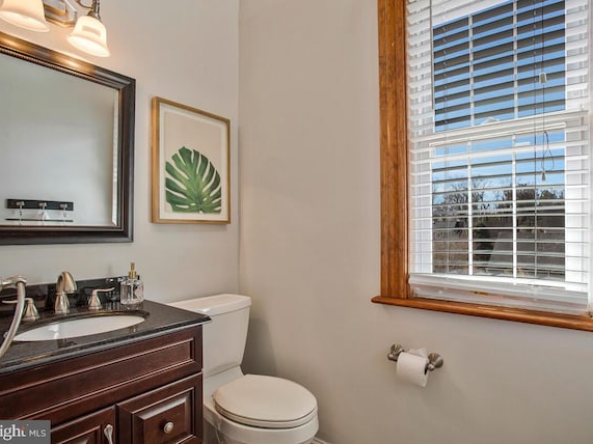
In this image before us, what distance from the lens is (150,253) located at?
174 centimetres

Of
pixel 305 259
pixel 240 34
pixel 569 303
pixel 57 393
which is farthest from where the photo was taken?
pixel 240 34

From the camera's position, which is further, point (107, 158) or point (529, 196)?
point (107, 158)

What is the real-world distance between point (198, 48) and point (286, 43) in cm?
48

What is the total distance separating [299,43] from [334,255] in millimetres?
1126

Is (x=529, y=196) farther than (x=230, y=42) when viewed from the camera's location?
No

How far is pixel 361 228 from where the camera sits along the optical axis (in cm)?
164

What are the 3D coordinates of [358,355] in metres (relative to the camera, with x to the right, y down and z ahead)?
(0.29, 0.62, 1.64)

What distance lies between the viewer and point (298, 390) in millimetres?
1561

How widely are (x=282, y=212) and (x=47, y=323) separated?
1.10m

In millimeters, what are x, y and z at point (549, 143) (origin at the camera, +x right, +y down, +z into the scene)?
(899, -278, 1225)

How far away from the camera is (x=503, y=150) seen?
1312 mm

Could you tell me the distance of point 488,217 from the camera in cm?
135

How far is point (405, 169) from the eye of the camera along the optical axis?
1.52 metres

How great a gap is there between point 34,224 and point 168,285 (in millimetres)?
630

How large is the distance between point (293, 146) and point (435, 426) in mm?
1434

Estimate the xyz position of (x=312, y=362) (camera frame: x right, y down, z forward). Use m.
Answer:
(0.08, 0.72, 1.81)

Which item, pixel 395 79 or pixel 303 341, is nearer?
pixel 395 79

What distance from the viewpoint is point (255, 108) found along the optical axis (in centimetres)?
206

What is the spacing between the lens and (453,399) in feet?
4.51

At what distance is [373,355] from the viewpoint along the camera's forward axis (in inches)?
62.8

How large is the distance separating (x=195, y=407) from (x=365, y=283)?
85 cm

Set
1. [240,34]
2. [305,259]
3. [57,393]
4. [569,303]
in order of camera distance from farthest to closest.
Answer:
[240,34] → [305,259] → [569,303] → [57,393]
